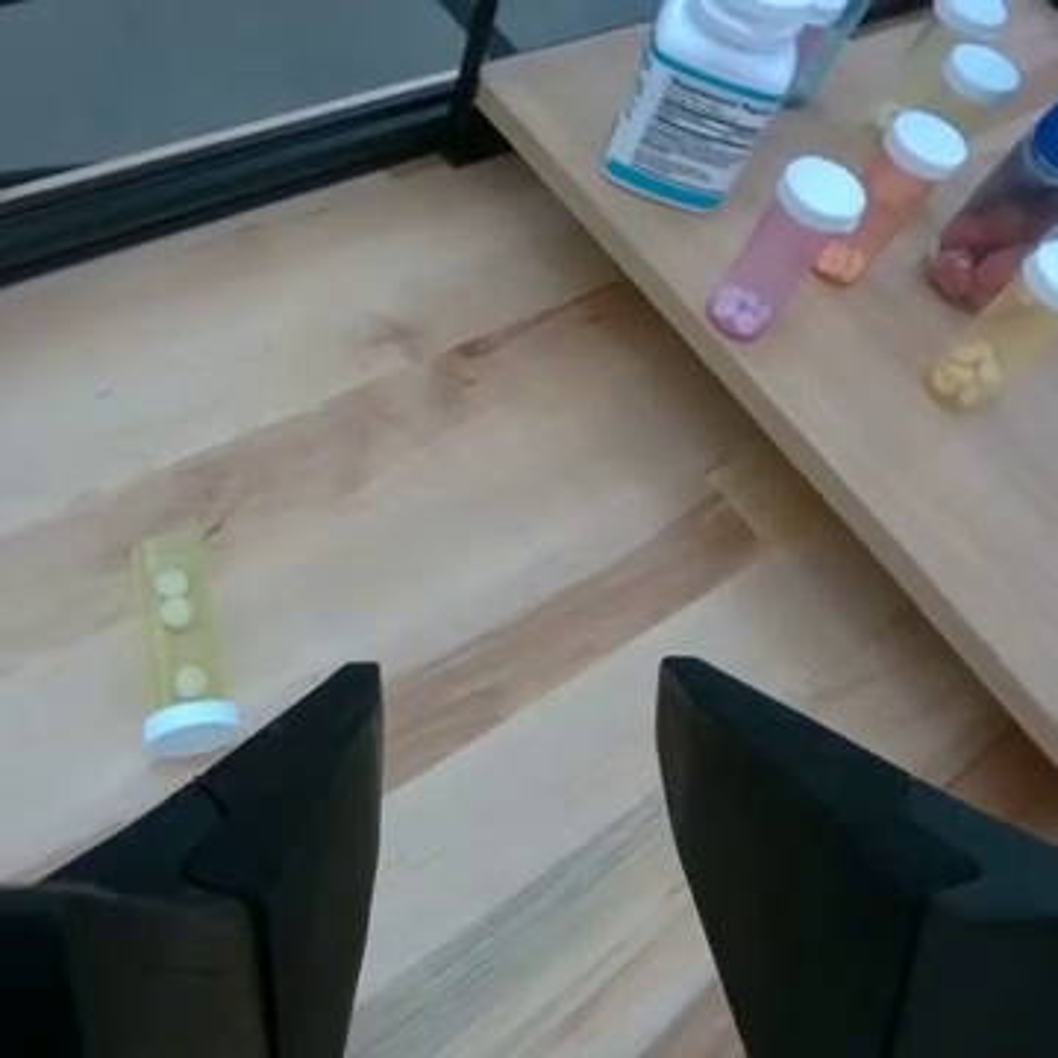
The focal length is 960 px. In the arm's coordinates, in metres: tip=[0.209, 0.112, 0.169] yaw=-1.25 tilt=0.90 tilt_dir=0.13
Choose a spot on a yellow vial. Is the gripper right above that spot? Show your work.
Yellow vial: pixel (177, 633)
Going straight down, the gripper lands at: (319, 931)
Gap right in the picture ≈ -0.049 m
Gap up in the picture ≈ 0.083 m
Picture right, in the arm's axes = (cos(yaw), sin(yaw)) = (cos(-1.25), sin(-1.25)) = (0.315, -0.949)
Picture up, in the arm's axes = (-sin(yaw), cos(yaw)) = (0.949, 0.315)
Move = gap right × picture right + gap up × picture up = -0.049 × (0.315, -0.949) + 0.083 × (0.949, 0.315) = (0.063, 0.073) m
New position = tip + move = (0.209, 0.112) + (0.063, 0.073) = (0.272, 0.185) m
Distance to move = √(0.063² + 0.073²) = 0.096 m
Lined up (within 0.02 m)? 0.096 ≥ 0.02, so no
